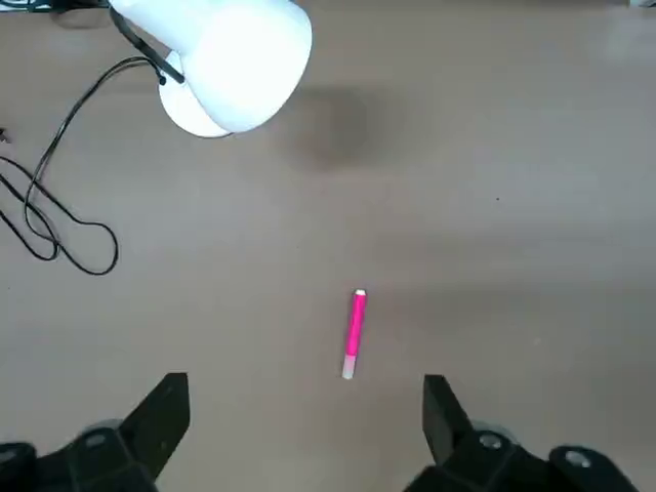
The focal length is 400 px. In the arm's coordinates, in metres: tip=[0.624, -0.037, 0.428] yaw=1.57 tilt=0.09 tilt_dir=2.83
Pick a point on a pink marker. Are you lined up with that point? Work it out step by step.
Pink marker: pixel (354, 333)
Where the gripper would land: (321, 275)
Gap right in the picture ≈ 0.048 m
Gap up in the picture ≈ -0.085 m
Picture right, in the arm's axes = (cos(yaw), sin(yaw)) = (cos(1.57), sin(1.57)) = (0.001, 1.000)
Picture up, in the arm's axes = (-sin(yaw), cos(yaw)) = (-1.000, 0.001)
Move = gap right × picture right + gap up × picture up = 0.048 × (0.001, 1.000) + (-0.085) × (-1.000, 0.001) = (0.085, 0.048) m
New position = tip + move = (0.624, -0.037) + (0.085, 0.048) = (0.709, 0.011) m
Length of the move = √(0.085² + 0.048²) = 0.098 m
Lined up (within 0.02 m)? 0.098 ≥ 0.02, so no
